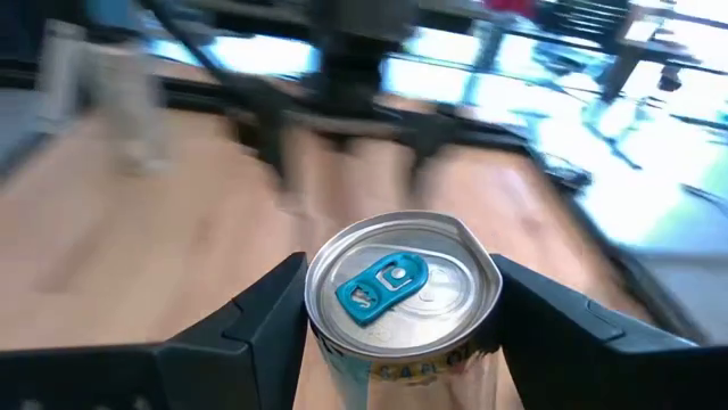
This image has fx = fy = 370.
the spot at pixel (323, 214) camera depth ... 46.1 cm
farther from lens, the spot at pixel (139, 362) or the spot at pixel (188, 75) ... the spot at pixel (188, 75)
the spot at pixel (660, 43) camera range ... 243.2 cm
